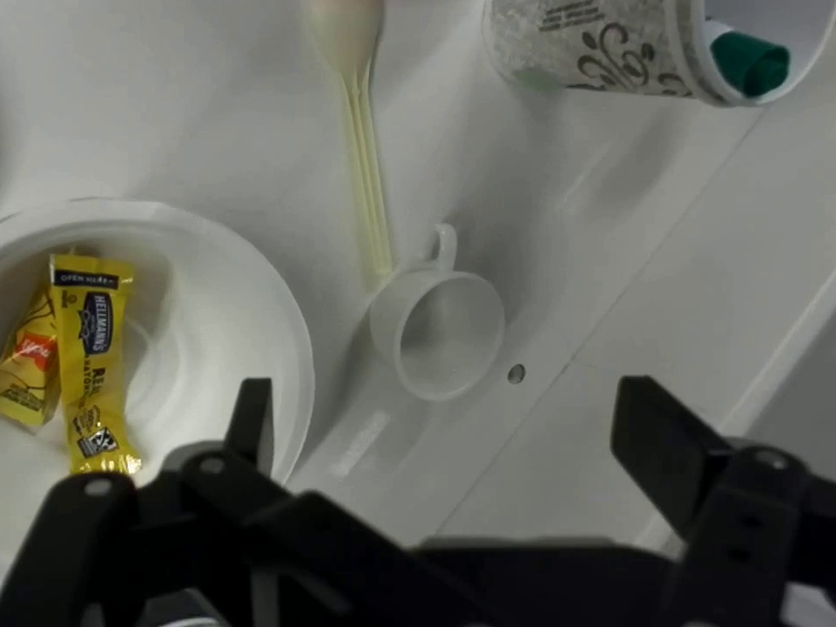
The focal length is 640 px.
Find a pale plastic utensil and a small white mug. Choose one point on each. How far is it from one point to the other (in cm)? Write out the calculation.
Pale plastic utensil: at (367, 165), depth ~ 30.0 cm
Small white mug: at (441, 334), depth ~ 32.2 cm
Gap in the image plane ~ 8.9 cm
Depth gap = 32.2 - 30.0 = 2.2 cm
Distance = sqrt(gap in the image plane**2 + depth gap**2) = sqrt(8.9**2 + 2.2**2) = 9.2 cm
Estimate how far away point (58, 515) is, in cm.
10.0
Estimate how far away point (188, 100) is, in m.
0.257
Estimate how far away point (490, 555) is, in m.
0.094
